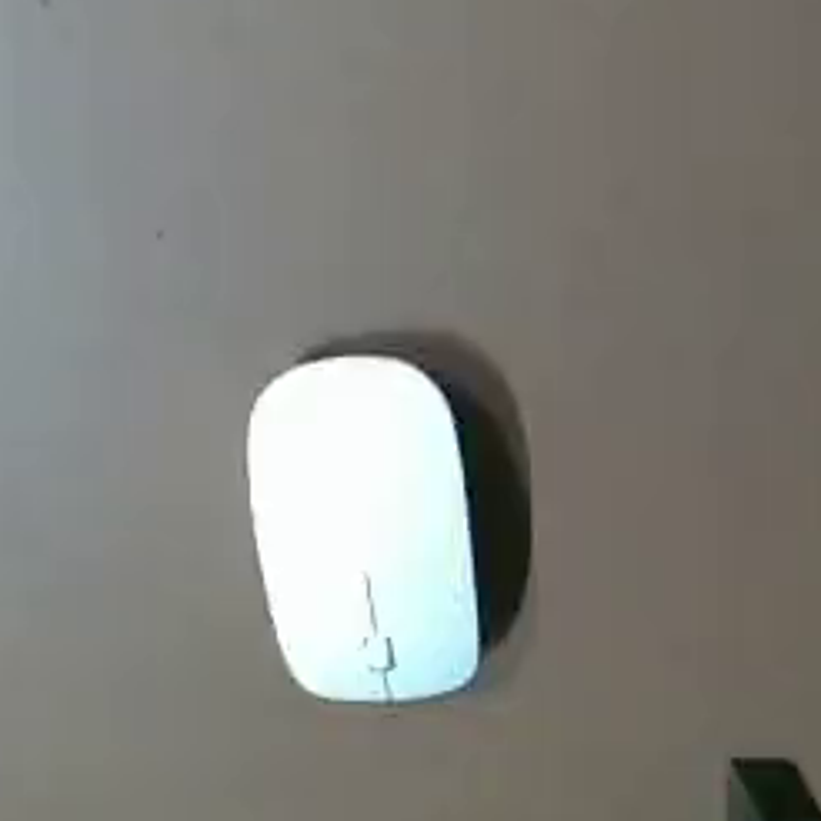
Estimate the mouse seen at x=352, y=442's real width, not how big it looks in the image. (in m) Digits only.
0.057

